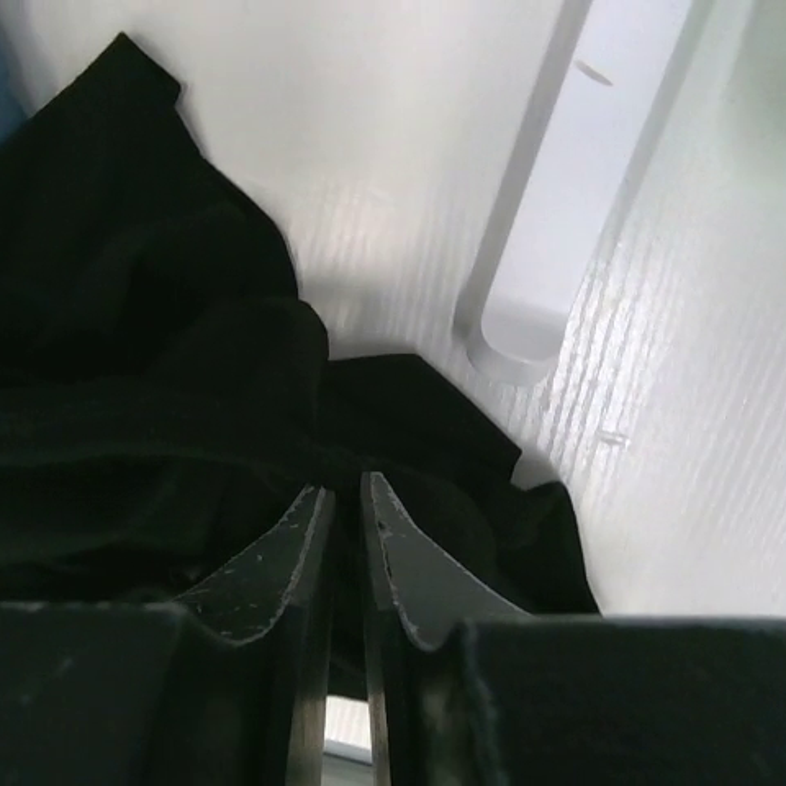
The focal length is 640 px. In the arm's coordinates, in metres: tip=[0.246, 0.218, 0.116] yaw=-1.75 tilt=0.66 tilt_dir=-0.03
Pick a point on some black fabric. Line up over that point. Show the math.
Black fabric: pixel (121, 397)
Spot straight below the gripper: (348, 481)
Offset right in the picture ~ -0.058 m
Offset up in the picture ~ 0.017 m
Picture right, in the arm's axes = (cos(yaw), sin(yaw)) = (cos(-1.75), sin(-1.75)) = (-0.178, -0.984)
Picture up, in the arm's axes = (-sin(yaw), cos(yaw)) = (0.984, -0.178)
Move = offset right * picture right + offset up * picture up = -0.058 * (-0.178, -0.984) + 0.017 * (0.984, -0.178) = (0.027, 0.054) m
Goal = tip + move = (0.246, 0.218) + (0.027, 0.054) = (0.273, 0.272) m
Length of the move = sqrt(0.027**2 + 0.054**2) = 0.060 m
Lined up before moving (within 0.02 m)? 0.060 >= 0.02, so no
